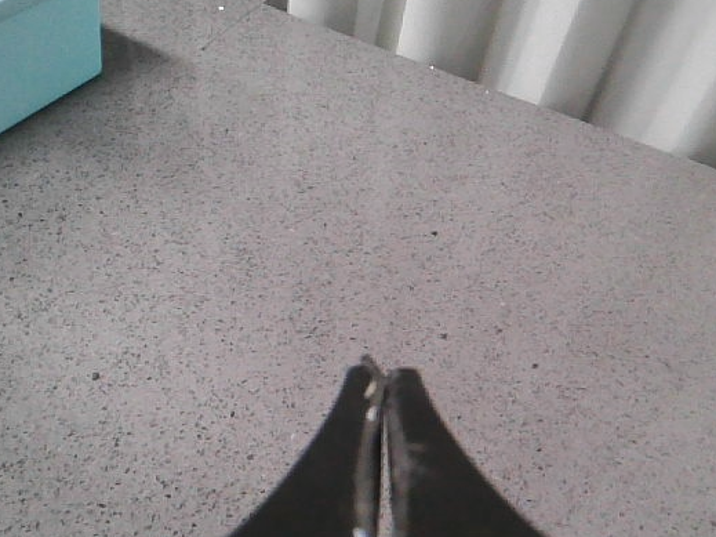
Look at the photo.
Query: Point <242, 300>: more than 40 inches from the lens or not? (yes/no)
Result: No.
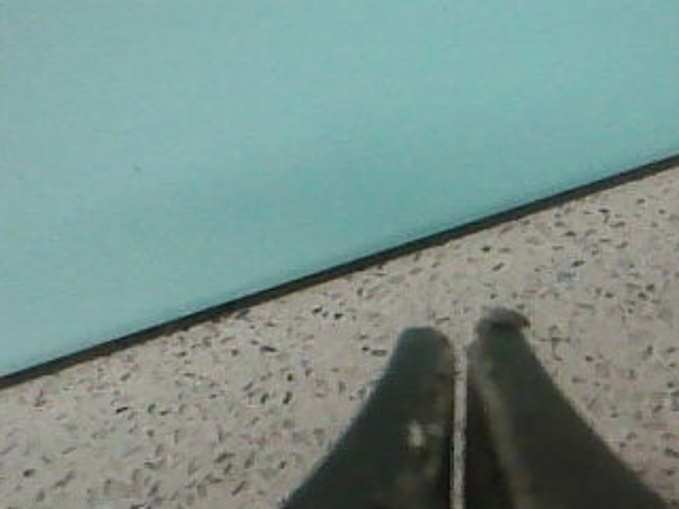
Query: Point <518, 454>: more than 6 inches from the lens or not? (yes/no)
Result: No.
